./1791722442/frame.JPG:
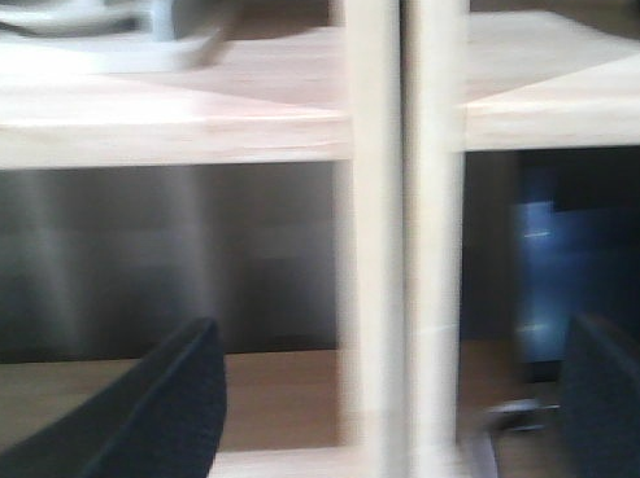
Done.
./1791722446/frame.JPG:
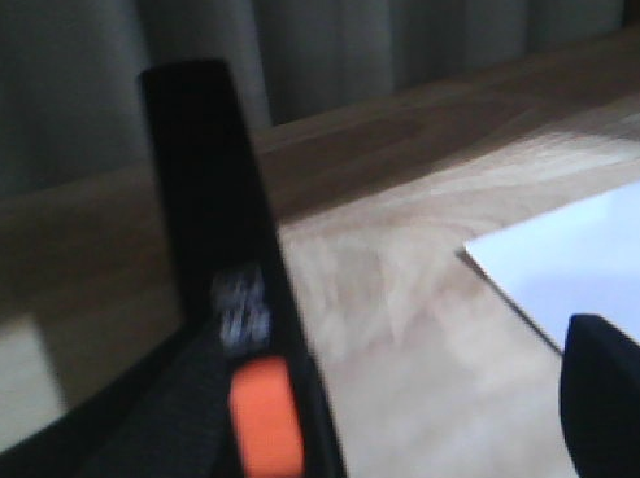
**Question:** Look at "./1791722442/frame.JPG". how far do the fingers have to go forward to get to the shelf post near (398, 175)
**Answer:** Around 0.146 m to go.

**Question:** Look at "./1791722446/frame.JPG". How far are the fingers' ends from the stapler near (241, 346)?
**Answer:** 0.100 m.

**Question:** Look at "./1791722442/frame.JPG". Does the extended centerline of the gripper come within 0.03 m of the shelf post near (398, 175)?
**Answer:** yes

